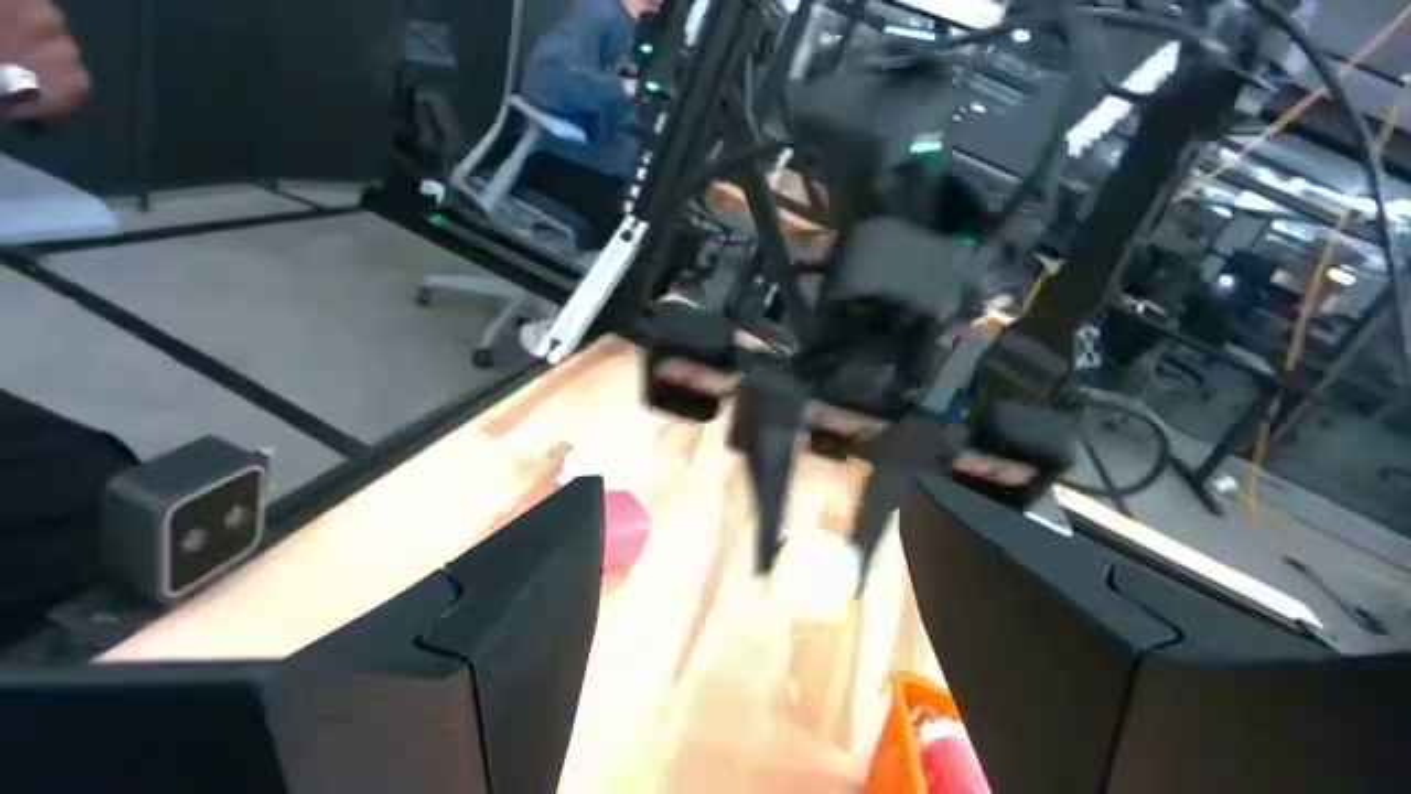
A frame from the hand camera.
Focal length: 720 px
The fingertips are 201 mm off the tabletop.
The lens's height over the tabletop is 255 mm.
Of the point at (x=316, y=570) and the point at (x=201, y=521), the point at (x=201, y=521) is higher.
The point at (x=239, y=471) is 51 mm above the tabletop.
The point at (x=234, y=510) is 35 mm above the tabletop.
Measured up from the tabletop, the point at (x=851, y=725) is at 0 mm.
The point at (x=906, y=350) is 185 mm above the tabletop.
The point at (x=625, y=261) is 77 mm above the tabletop.
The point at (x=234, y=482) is 47 mm above the tabletop.
